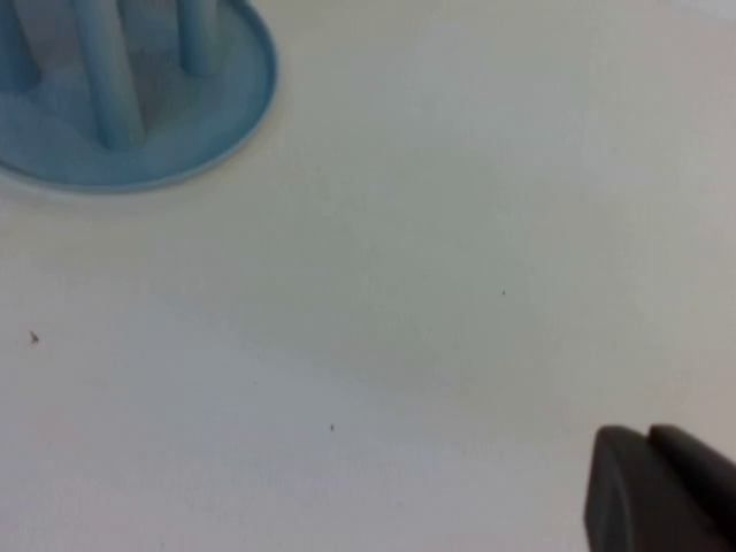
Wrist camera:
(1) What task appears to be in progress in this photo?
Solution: The task is not clear, but a gripper appears to be positioned over a pale surface near an object with a round base, without holding anything visible.
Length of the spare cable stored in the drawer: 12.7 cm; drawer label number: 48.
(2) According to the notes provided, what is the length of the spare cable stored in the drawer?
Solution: 12.7 cm
(3) The spot at (595, 328) — depth in centimeters? Round it. Tell me briefly.
Solution: It's 37 centimeters away.
(4) Tell me how far into the scene the spot at (360, 248) sits, measured from the camera. Answer in centimeters. Round it. Tell me briefly.
Solution: Around 37 centimeters.
(5) Now determine: the spot at (457, 518) or the spot at (530, 182), which is farther from the camera? Tell me briefly.
Solution: That's the spot at (530, 182).
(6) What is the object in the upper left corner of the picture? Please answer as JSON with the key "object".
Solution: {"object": "blue round base with upright posts"}
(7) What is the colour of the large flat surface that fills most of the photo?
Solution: The large flat surface is off-white.
